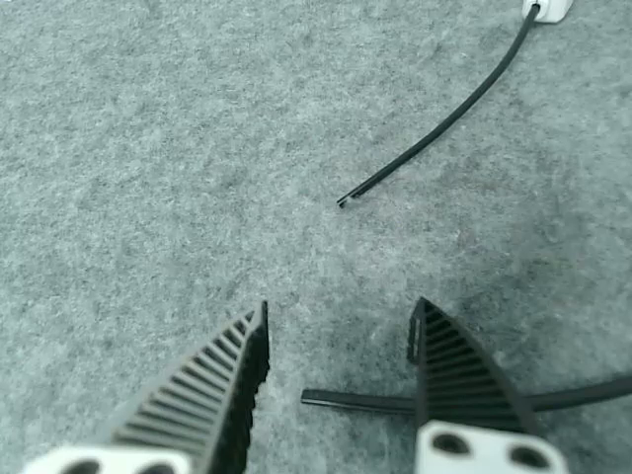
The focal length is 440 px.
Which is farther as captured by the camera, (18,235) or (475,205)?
(18,235)

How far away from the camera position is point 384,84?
0.708ft

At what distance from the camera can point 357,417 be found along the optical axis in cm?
15.7

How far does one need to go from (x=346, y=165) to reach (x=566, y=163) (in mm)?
90

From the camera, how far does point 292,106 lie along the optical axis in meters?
0.220

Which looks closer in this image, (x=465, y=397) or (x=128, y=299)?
(x=465, y=397)

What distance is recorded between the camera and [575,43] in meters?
0.207

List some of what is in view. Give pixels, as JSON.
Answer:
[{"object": "black cord", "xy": [355, 400]}]

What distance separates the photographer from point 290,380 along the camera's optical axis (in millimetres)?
166

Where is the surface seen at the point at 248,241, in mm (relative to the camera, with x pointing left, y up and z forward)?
(29, -1, 193)

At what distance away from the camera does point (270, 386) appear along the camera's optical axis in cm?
16.7

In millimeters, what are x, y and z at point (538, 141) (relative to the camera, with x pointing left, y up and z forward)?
(-95, 41, 189)

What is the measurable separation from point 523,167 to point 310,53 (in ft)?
0.396

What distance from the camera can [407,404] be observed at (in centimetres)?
15.3

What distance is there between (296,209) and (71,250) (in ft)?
0.353

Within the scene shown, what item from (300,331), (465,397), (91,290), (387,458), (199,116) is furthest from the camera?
(199,116)

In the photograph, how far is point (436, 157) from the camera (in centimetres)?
19.4

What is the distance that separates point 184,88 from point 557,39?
18.6 cm
